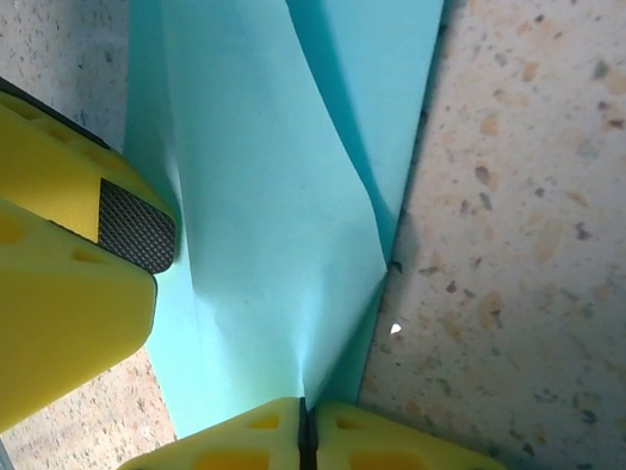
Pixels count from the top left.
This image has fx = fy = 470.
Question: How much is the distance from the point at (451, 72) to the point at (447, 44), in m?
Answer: 0.004

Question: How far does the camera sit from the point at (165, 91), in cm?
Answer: 11.7

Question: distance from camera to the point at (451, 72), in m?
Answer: 0.068

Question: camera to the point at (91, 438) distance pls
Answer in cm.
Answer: 18.9

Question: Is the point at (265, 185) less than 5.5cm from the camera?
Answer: no

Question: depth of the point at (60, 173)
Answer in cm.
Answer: 11.2

